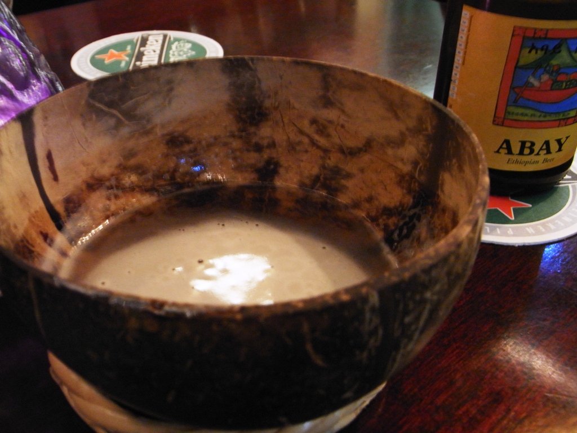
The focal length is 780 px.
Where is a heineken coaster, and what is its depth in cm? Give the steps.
Pixel: (141, 52)
Opposite edges: (70, 61), (218, 43)
Span in pixels = sqrt((218 - 70)^2 + (61 - 43)^2) = 149 px
True span: about 8.3 cm
Depth = focal length * true span / span in pixels = 780 * 8.3 / 149 = 43.4 cm
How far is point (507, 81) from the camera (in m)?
0.28
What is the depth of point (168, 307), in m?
0.18
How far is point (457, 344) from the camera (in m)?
0.25
